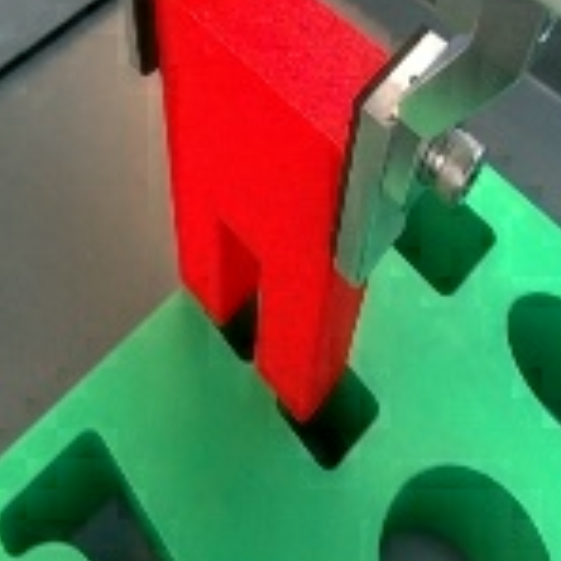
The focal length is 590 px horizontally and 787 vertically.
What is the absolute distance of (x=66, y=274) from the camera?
277 millimetres

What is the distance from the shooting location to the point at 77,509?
0.717ft

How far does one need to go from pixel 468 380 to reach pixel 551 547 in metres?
0.045

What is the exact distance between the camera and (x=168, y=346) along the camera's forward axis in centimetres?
21.0

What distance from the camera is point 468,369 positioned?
213 millimetres

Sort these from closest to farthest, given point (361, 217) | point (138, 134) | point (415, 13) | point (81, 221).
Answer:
point (361, 217), point (81, 221), point (138, 134), point (415, 13)

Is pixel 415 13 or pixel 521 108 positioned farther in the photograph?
pixel 415 13

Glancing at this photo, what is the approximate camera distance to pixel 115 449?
19.3 cm

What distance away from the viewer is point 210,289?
0.665 feet

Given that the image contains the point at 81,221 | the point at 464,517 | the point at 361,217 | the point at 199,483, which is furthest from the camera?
the point at 81,221

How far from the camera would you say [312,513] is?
18.9 cm

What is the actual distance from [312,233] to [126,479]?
94 millimetres

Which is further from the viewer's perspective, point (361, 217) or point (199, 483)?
point (199, 483)

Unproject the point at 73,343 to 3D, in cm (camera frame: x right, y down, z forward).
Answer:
(-9.4, 2.1, 26.3)

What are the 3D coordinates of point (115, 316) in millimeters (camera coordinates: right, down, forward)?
(-77, 13, 270)

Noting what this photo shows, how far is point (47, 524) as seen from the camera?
20.6 cm

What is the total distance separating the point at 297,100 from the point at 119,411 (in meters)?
0.113

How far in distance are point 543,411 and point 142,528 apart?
15.0 centimetres

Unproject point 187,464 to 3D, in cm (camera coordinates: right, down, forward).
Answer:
(-3.0, 4.5, 19.3)

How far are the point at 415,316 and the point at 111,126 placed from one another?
7.39 inches

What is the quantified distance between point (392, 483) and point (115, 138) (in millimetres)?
205

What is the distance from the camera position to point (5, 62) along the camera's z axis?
330 mm

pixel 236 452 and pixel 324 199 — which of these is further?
pixel 236 452
